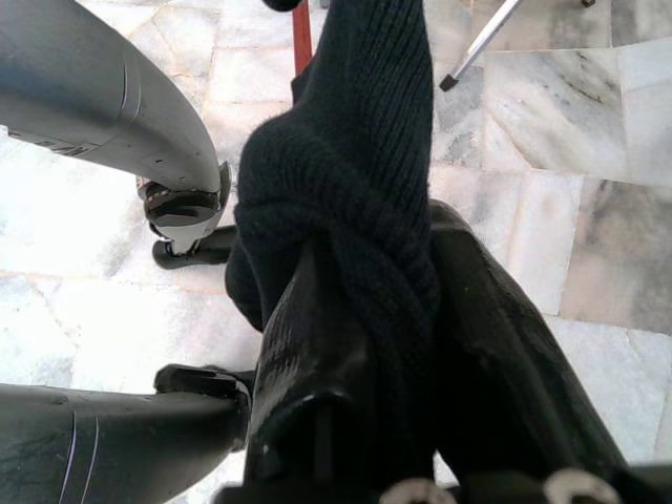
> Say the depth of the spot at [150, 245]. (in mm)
about 794 mm
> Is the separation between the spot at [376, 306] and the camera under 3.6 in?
yep
